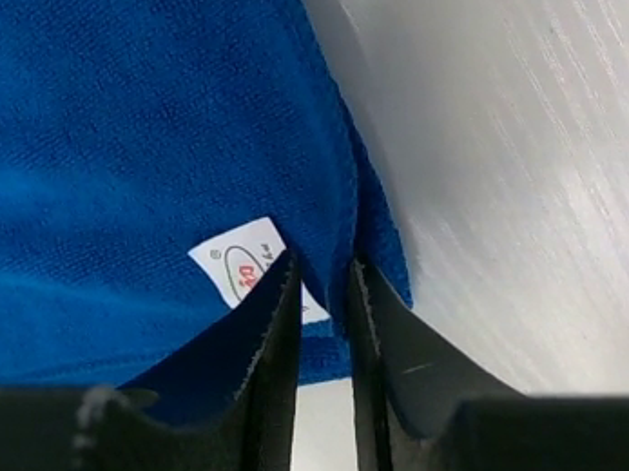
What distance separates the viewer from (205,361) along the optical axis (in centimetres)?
8.7

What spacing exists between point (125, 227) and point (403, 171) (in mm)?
78

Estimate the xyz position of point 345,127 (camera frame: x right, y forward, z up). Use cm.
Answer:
(0.7, 15.8, 2.5)

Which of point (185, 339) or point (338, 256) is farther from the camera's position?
point (185, 339)

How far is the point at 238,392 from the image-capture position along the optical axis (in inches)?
3.04

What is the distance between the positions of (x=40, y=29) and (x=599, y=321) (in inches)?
6.06

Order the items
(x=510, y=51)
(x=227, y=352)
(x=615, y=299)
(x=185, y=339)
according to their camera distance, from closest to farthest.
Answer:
(x=227, y=352) → (x=510, y=51) → (x=615, y=299) → (x=185, y=339)

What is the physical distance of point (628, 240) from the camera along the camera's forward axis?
0.157 m

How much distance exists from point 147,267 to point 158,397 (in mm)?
124

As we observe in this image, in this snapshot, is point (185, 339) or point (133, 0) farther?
point (185, 339)

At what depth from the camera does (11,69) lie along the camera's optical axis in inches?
6.82

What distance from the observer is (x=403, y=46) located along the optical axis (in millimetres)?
145

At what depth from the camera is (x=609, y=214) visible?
0.506 ft

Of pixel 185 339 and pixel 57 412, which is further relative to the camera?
pixel 185 339

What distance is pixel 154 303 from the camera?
0.203 m

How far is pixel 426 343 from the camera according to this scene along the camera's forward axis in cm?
9.4

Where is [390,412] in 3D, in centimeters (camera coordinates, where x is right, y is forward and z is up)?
(0.8, 7.2, -1.8)

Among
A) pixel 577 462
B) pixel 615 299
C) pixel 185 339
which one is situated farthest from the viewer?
pixel 185 339

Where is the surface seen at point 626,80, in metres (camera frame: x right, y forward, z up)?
(0.062, 0.136, 0.031)

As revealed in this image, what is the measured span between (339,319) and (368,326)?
0.287 feet

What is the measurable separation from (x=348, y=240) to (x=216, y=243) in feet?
0.124

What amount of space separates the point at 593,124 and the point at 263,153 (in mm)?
75

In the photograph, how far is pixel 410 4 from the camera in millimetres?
140
